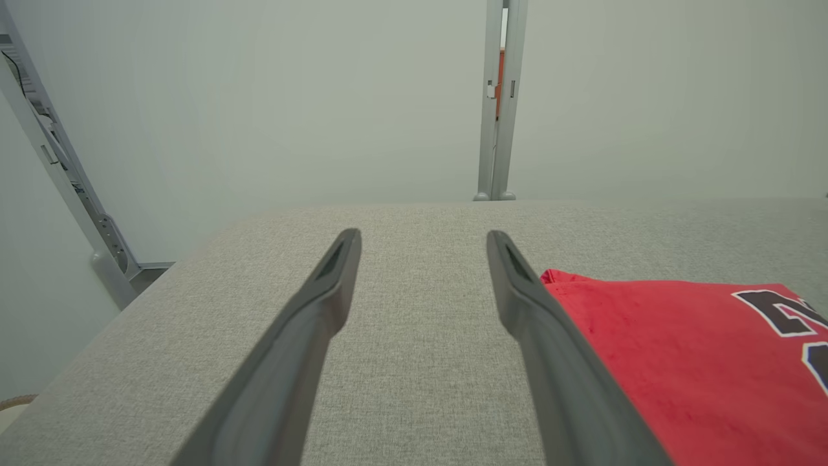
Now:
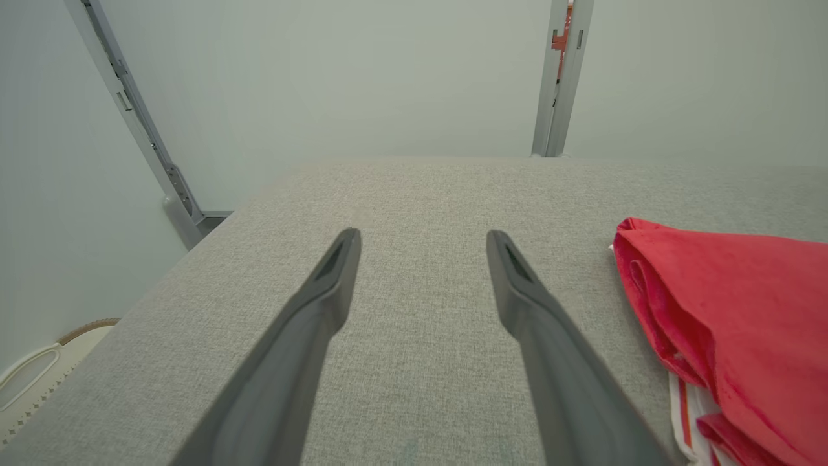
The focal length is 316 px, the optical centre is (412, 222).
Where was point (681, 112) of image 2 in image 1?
[607, 150]
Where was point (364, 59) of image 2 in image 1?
[309, 107]
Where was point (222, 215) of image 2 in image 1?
[162, 266]
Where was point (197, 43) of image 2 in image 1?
[134, 91]
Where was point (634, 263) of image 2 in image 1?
hidden
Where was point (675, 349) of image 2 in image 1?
hidden
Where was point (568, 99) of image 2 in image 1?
[505, 142]
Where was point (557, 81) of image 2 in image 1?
[496, 126]
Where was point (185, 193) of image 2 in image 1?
[119, 245]
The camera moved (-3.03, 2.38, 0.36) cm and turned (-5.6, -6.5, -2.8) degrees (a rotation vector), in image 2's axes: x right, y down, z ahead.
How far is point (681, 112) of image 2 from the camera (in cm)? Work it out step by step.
Match in image 1: (607, 150)
Lens distortion: too large to triangulate
Depth ≈ 66.2 cm
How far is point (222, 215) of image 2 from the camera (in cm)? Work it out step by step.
Match in image 1: (162, 266)
Lens distortion: small
Without the rotation = (162, 266) rotated by (5.6, 6.5, 2.8) degrees = (216, 222)
Shift in y = 222 − 215 = 7 px, too small to triangulate
Depth ≈ 97.7 cm
